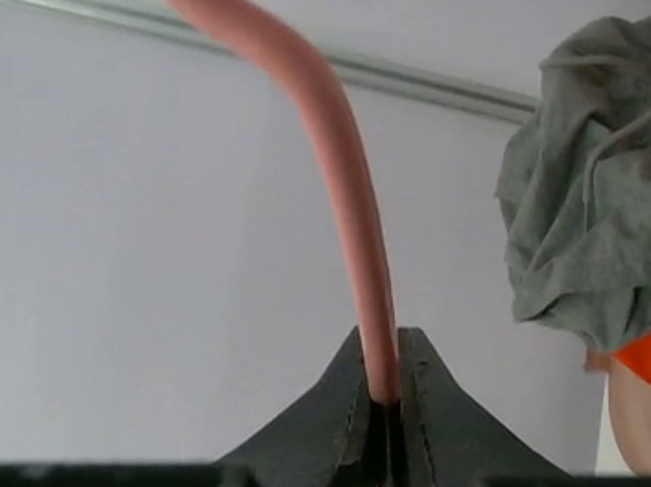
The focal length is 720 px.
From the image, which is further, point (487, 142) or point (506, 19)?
point (487, 142)

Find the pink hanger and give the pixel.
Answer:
(334, 166)

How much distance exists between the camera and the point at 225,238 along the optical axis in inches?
32.70

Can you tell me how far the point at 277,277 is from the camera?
82.9 cm

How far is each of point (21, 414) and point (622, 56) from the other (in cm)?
67.0

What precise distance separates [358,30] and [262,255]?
0.267 m

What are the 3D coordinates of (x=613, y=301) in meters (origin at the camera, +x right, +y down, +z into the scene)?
(0.191, 0.037, 0.460)

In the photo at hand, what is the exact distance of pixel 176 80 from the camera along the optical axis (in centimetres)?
86.0

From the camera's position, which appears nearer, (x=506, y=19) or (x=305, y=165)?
(x=506, y=19)

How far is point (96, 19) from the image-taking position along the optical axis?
845 millimetres

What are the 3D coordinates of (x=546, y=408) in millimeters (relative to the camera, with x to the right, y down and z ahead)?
(266, 195, 834)

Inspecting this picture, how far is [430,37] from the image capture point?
0.741 meters

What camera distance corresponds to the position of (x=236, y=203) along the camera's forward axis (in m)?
0.840

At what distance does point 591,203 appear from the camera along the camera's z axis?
1.477 feet

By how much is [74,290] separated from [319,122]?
760 millimetres

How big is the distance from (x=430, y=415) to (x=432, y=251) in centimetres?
76.4

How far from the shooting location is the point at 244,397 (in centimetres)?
80.0
